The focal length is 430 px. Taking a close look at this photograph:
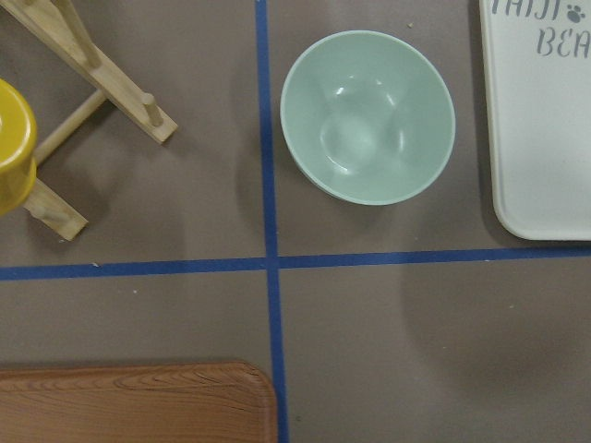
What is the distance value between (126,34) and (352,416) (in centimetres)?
36.3

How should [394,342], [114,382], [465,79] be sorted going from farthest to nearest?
[465,79] > [394,342] > [114,382]

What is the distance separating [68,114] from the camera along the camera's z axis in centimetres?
33.8

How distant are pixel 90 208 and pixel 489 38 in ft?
1.249

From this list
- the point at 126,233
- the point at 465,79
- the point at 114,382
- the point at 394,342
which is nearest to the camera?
the point at 114,382

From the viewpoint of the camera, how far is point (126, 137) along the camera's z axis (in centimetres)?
34.4

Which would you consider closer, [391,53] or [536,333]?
[391,53]

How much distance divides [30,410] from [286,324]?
0.192 meters

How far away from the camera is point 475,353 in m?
0.367

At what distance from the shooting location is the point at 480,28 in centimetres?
40.1

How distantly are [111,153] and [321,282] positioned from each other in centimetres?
19.9

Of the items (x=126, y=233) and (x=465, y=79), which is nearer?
(x=126, y=233)

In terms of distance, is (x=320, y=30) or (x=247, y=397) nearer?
(x=247, y=397)

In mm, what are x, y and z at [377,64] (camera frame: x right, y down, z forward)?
(64, -126, 338)

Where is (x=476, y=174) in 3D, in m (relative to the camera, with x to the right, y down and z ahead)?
(0.162, -0.043, 0.384)

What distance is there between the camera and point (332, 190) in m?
0.309

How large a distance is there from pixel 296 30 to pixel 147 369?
0.304 metres

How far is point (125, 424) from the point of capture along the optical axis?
0.308m

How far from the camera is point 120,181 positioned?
0.340 m

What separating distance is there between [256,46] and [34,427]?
0.338 m

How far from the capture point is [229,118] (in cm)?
35.8

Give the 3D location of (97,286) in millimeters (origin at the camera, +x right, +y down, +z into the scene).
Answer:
(-152, 49, 329)

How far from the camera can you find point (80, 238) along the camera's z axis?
0.331 metres
